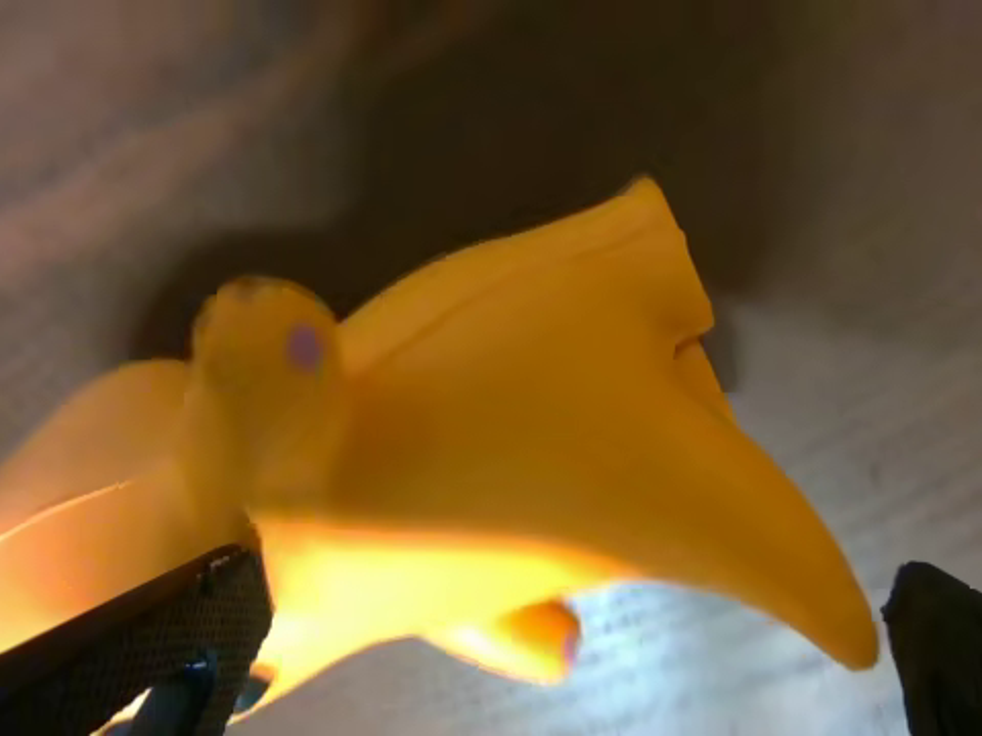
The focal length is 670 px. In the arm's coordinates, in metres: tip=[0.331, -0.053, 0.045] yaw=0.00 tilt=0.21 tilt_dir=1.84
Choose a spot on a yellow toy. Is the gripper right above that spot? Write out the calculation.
Yellow toy: pixel (502, 395)
Where the gripper would land: (586, 461)
Error right in the picture ≈ -0.013 m
Error up in the picture ≈ 0.025 m
Picture right, in the arm's axes = (cos(yaw), sin(yaw)) = (cos(0.00), sin(0.00)) = (1.000, 0.000)
Picture up, in the arm's axes = (-sin(yaw), cos(yaw)) = (0.000, 1.000)
Move = error right × picture right + error up × picture up = -0.013 × (1.000, 0.000) + 0.025 × (0.000, 1.000) = (-0.013, 0.025) m
Goal = tip + move = (0.331, -0.053) + (-0.013, 0.025) = (0.318, -0.028) m
Length of the move = √((-0.013)² + 0.025²) = 0.028 m
Lined up (within 0.02 m)? 0.028 ≥ 0.02, so no
